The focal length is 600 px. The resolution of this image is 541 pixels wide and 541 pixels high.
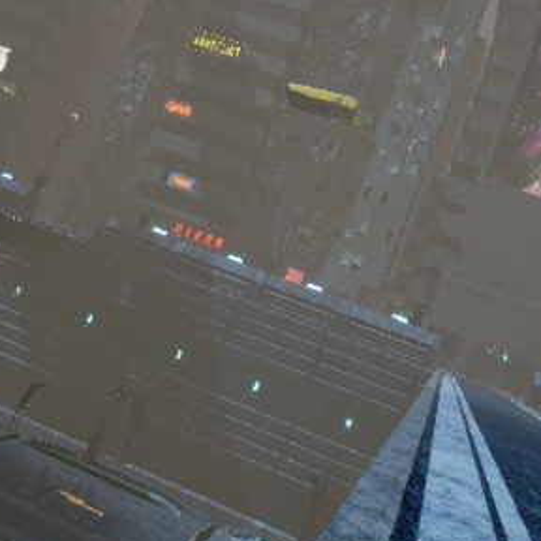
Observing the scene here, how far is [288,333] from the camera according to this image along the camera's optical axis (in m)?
37.6

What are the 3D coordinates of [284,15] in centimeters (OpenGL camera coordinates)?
(154, 2183, -5182)

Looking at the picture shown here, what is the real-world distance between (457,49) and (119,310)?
34.7 metres

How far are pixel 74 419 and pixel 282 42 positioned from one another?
33601mm

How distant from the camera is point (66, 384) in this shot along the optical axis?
41.3 meters

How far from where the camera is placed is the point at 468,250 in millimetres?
45654

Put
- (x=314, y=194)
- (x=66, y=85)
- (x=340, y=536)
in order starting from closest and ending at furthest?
(x=340, y=536) < (x=314, y=194) < (x=66, y=85)

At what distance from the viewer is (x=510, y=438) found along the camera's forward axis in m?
9.39

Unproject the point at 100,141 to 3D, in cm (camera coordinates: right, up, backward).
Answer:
(-1463, 1149, -5654)

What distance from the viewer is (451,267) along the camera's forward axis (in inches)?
1806

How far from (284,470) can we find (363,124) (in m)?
29.7

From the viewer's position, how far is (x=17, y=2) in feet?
202

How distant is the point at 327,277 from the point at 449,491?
46182mm

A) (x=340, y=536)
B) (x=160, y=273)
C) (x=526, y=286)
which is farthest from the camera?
(x=526, y=286)

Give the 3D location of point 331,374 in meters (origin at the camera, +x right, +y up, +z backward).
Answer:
(3.91, -6.33, -36.34)

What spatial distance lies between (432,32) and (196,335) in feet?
109

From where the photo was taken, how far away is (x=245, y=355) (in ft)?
125

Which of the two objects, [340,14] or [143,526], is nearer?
[143,526]

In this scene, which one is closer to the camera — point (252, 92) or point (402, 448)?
point (402, 448)

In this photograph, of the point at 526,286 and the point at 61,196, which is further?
the point at 61,196

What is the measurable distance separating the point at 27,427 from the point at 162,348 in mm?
9315

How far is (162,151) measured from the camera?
53.2 meters

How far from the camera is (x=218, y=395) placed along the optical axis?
126ft
